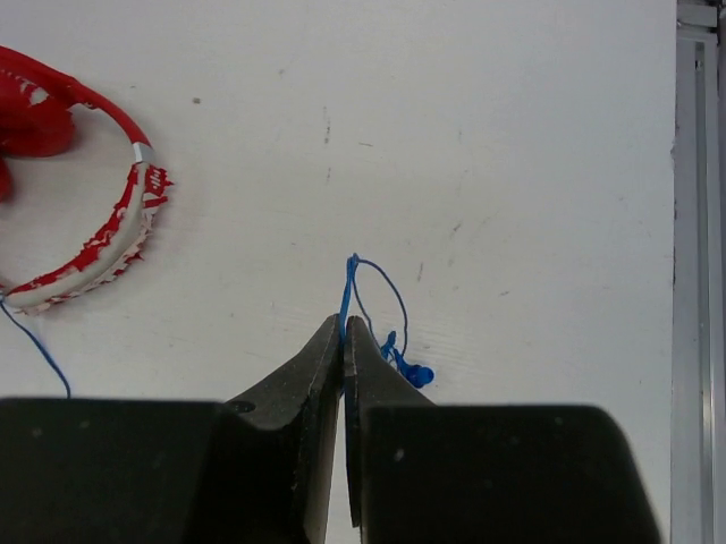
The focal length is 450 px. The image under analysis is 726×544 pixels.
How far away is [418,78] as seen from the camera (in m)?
0.365

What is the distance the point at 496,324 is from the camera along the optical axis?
1.052 feet

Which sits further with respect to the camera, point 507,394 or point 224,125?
point 224,125

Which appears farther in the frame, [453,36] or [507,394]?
[453,36]

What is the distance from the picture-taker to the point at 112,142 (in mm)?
352

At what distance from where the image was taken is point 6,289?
32.6cm

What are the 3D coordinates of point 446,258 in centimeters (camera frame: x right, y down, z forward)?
(6.2, -1.5, 33.2)

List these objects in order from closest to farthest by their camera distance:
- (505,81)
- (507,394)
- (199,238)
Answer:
1. (507,394)
2. (199,238)
3. (505,81)

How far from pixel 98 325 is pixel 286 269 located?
143mm

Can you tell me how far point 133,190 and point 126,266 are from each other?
0.061 meters

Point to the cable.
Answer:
[348,289]

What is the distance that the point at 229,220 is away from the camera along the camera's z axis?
1.110 ft

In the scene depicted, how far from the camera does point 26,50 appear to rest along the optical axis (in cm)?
37.1

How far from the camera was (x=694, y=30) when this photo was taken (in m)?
0.391

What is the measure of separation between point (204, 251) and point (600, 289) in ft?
0.972

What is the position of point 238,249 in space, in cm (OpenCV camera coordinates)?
(-9.3, -2.2, 33.3)

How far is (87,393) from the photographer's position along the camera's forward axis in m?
0.312

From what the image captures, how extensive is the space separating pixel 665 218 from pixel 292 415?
370 mm

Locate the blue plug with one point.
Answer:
[412, 371]
